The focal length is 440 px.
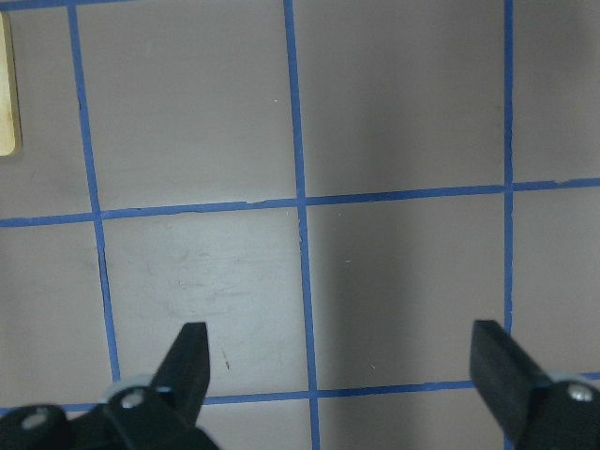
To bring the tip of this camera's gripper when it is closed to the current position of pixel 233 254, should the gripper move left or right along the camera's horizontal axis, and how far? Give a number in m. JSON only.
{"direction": "left", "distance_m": 0.097}

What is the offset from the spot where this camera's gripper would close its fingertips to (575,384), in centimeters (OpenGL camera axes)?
(5.0, 0.1, 5.9)

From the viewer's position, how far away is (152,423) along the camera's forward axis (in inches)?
3.54

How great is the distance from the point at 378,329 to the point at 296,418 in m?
0.148

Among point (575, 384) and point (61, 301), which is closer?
point (575, 384)

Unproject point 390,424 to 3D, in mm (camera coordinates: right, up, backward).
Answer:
(101, -244, -532)

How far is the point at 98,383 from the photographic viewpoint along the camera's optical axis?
20.69 inches

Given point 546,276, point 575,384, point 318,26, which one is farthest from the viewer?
point 546,276

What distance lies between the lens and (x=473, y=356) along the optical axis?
0.142 m

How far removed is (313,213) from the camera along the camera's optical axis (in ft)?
1.640

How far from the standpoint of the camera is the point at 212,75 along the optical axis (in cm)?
48.1

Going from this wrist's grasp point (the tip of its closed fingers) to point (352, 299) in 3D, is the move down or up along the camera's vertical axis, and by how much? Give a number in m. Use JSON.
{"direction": "down", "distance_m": 0.050}

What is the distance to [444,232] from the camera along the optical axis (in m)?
0.503

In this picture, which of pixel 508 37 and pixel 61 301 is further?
pixel 61 301

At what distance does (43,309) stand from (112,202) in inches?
6.10

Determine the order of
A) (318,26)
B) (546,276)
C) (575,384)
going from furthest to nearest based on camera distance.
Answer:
(546,276), (318,26), (575,384)

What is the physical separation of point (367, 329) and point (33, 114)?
45.0 cm

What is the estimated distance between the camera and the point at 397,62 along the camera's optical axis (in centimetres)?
48.0

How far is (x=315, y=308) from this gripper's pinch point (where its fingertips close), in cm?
36.0

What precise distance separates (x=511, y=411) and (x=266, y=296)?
1.353ft

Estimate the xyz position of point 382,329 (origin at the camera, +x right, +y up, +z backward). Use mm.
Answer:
(88, -125, -517)

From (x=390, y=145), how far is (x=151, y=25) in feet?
0.957

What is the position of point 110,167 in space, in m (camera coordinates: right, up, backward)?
(-0.222, 0.063, -0.494)

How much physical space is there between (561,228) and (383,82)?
0.863 feet

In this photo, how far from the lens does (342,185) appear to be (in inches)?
19.54

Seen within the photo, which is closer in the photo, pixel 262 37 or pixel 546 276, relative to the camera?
pixel 262 37

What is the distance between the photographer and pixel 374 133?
0.489m
